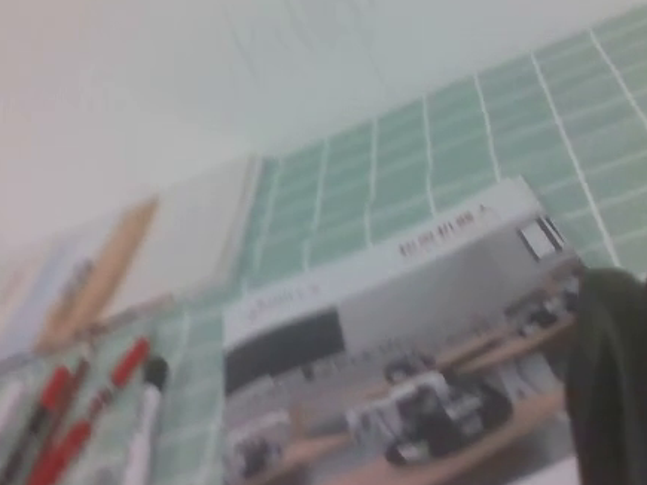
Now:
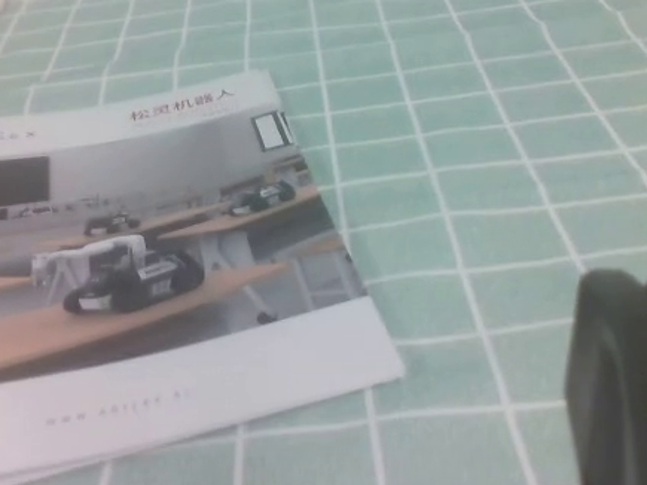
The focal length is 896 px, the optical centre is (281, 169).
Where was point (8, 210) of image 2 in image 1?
[313, 368]
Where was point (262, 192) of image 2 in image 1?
[547, 306]
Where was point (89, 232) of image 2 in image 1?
[391, 378]
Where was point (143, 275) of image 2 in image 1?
[452, 415]
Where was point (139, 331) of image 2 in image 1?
[462, 474]
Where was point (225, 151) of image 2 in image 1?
[499, 269]
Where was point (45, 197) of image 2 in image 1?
[342, 348]
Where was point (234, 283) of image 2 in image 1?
[543, 409]
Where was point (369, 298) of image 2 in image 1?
out of view
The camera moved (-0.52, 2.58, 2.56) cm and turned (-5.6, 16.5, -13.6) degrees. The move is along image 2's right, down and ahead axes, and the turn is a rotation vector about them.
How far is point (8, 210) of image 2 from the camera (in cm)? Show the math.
Same point in image 1: (313, 368)
Lens distortion: small
Corrected for the turn = (313, 368) rotated by (5.6, -16.5, 13.6) degrees = (15, 255)
Parallax in y = 255 - 210 = 45 px
Pixels from centre = 255 - 169 = 86 px
Depth = (focal length * move down - pixels from centre * move ahead) / parallax = (896 * 2.58 - 86 * 2.56) / 45 = (2311.68 - 220.16) / 45 = 2091.52 / 45 = 46.5 cm
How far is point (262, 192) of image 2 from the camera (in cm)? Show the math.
Same point in image 1: (547, 306)
Lens distortion: small
Corrected for the turn = (547, 306) rotated by (5.6, -16.5, 13.6) degrees = (255, 240)
Parallax in y = 240 - 192 = 48 px
Pixels from centre = 240 - 169 = 71 px
Depth = (focal length * move down - pixels from centre * move ahead) / parallax = (896 * 2.58 - 71 * 2.56) / 48 = (2311.68 - 181.76) / 48 = 2129.92 / 48 = 44.4 cm
